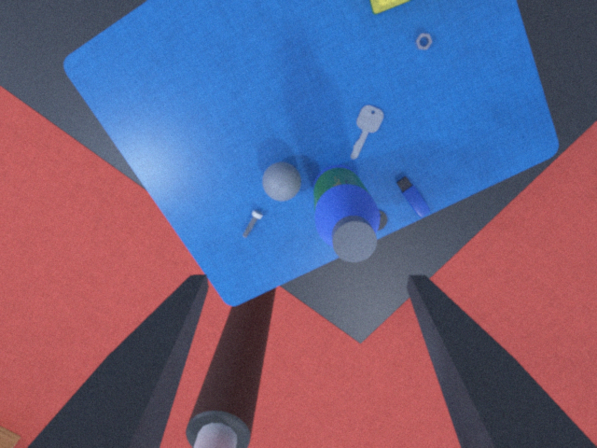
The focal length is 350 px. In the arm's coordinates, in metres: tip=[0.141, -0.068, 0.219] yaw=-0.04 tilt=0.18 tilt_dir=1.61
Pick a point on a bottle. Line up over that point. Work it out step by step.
Bottle: pixel (345, 213)
Going straight down, the gripper lands at: (308, 178)
Offset right in the picture ≈ 0.027 m
Offset up in the picture ≈ 0.003 m
Picture right, in the arm's axes = (cos(yaw), sin(yaw)) = (cos(-0.04), sin(-0.04)) = (0.999, -0.040)
Picture up, in the arm's axes = (-sin(yaw), cos(yaw)) = (0.040, 0.999)
Move = offset right * picture right + offset up * picture up = 0.027 * (0.999, -0.040) + 0.003 * (0.040, 0.999) = (0.027, 0.002) m
New position = tip + move = (0.141, -0.068) + (0.027, 0.002) = (0.168, -0.066) m
Length of the move = sqrt(0.027^2 + 0.002^2) = 0.027 m
Lined up before the move (within 0.02 m)? 0.027 >= 0.02, so no
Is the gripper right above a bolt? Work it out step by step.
Bolt: pixel (251, 224)
Going straight down, the gripper lands at: (308, 178)
Offset right in the picture ≈ -0.063 m
Offset up in the picture ≈ -0.050 m
Picture right, in the arm's axes = (cos(yaw), sin(yaw)) = (cos(-0.04), sin(-0.04)) = (0.999, -0.040)
Picture up, in the arm's axes = (-sin(yaw), cos(yaw)) = (0.040, 0.999)
Move = offset right * picture right + offset up * picture up = -0.063 * (0.999, -0.040) + (-0.050) * (0.040, 0.999) = (-0.065, -0.047) m
New position = tip + move = (0.141, -0.068) + (-0.065, -0.047) = (0.076, -0.115) m
Length of the move = sqrt((-0.065)^2 + (-0.047)^2) = 0.080 m
Lined up (within 0.02 m)? 0.080 >= 0.02, so no
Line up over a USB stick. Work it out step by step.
USB stick: pixel (413, 197)
Going straight down, the gripper lands at: (308, 178)
Offset right in the picture ≈ 0.113 m
Offset up in the picture ≈ -0.018 m
Picture right, in the arm's axes = (cos(yaw), sin(yaw)) = (cos(-0.04), sin(-0.04)) = (0.999, -0.040)
Picture up, in the arm's axes = (-sin(yaw), cos(yaw)) = (0.040, 0.999)
Move = offset right * picture right + offset up * picture up = 0.113 * (0.999, -0.040) + (-0.018) * (0.040, 0.999) = (0.112, -0.023) m
New position = tip + move = (0.141, -0.068) + (0.112, -0.023) = (0.253, -0.091) m
Length of the move = sqrt(0.112^2 + (-0.023)^2) = 0.114 m
Lined up before the move (within 0.02 m)? 0.114 >= 0.02, so no
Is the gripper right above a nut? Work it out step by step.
Nut: pixel (427, 41)
Going straight down, the gripper lands at: (308, 178)
Offset right in the picture ≈ 0.113 m
Offset up in the picture ≈ 0.132 m
Picture right, in the arm's axes = (cos(yaw), sin(yaw)) = (cos(-0.04), sin(-0.04)) = (0.999, -0.040)
Picture up, in the arm's axes = (-sin(yaw), cos(yaw)) = (0.040, 0.999)
Move = offset right * picture right + offset up * picture up = 0.113 * (0.999, -0.040) + 0.132 * (0.040, 0.999) = (0.118, 0.127) m
New position = tip + move = (0.141, -0.068) + (0.118, 0.127) = (0.259, 0.059) m
Length of the move = sqrt(0.118^2 + 0.127^2) = 0.173 m
Lined up (within 0.02 m)? 0.173 >= 0.02, so no
